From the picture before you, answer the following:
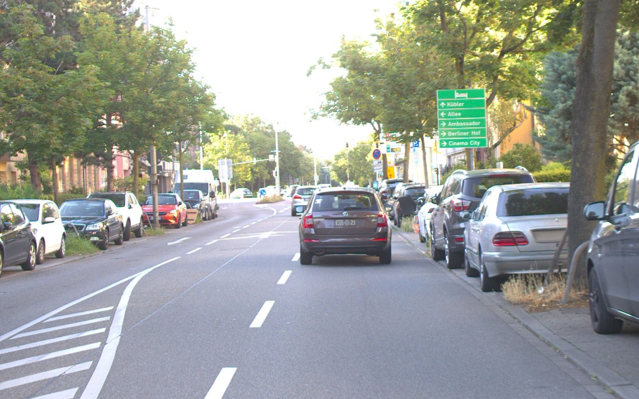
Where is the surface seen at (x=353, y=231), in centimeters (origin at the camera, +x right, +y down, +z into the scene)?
(61, 56, 2265)

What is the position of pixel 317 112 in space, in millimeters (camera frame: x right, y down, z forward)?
(-112, -4900, 71265)

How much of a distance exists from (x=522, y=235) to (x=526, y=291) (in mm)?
1016

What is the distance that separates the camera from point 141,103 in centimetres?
4370

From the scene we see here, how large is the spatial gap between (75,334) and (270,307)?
2933 millimetres

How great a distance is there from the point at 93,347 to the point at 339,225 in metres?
10.8

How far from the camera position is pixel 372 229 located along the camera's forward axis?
2263 centimetres

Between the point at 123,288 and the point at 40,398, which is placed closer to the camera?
the point at 40,398

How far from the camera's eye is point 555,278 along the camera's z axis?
1542 cm

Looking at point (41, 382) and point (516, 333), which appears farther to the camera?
point (516, 333)

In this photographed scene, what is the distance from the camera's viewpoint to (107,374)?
33.3 feet

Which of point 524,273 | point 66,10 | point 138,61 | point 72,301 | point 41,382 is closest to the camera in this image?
point 41,382

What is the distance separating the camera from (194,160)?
194 ft

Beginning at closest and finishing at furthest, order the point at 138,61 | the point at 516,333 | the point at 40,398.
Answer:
the point at 40,398
the point at 516,333
the point at 138,61

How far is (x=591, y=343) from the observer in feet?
38.0

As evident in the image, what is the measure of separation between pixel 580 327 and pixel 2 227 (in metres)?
14.2

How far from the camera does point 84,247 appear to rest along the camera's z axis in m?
33.1

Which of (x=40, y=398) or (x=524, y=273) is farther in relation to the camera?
(x=524, y=273)

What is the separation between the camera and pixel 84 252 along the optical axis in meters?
32.5

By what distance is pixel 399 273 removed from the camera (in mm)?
20908

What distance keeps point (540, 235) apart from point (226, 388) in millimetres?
7345

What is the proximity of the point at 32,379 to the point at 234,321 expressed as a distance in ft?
13.4

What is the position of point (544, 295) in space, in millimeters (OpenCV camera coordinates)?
(2663, 1123, 14963)
